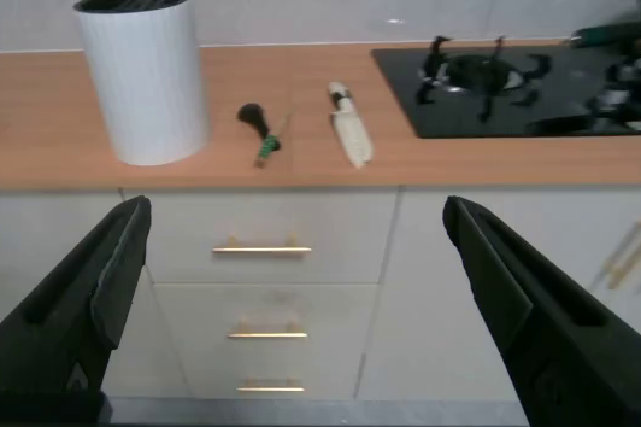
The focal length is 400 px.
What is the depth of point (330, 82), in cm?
71.5
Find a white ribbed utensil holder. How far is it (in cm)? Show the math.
Position in the image: (145, 80)
Endpoints: (94, 86), (201, 71)
Span in the image = √((201 - 94)² + (86 - 71)²) = 108 px
Real span ≈ 12.9 cm
Distance from the camera = focal length × real span / span in the image = 400 × 12.9 / 108 = 47.8 cm
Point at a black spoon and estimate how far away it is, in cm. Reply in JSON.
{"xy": [253, 118], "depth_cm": 58.4}
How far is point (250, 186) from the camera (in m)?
0.497
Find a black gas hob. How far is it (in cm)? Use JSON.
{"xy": [513, 79], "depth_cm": 67.7}
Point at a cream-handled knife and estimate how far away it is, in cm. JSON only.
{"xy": [351, 124], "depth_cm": 56.2}
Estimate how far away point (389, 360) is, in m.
0.790
